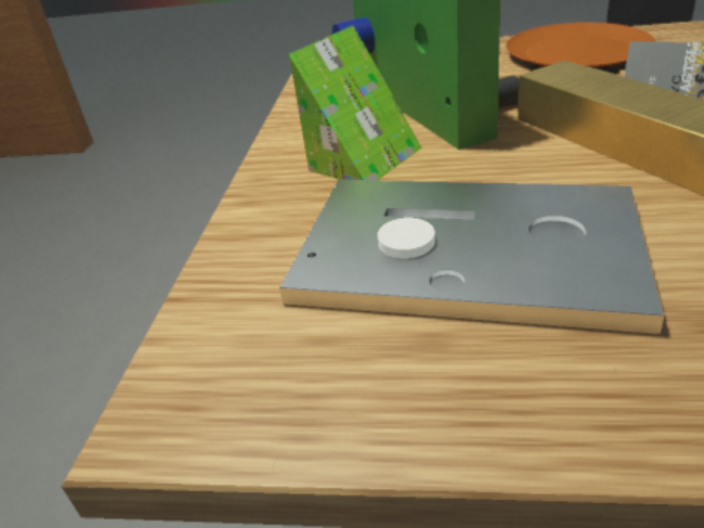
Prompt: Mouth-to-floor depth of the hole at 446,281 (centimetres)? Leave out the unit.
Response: 0.3

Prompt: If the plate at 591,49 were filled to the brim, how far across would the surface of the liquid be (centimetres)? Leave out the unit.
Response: 16.1

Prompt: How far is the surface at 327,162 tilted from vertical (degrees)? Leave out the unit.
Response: 0

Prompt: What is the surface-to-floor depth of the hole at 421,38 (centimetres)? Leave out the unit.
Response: 0.4

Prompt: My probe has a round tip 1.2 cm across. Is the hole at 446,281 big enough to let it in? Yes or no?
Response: yes

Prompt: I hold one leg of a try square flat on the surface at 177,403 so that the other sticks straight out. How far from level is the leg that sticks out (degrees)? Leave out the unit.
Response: 90

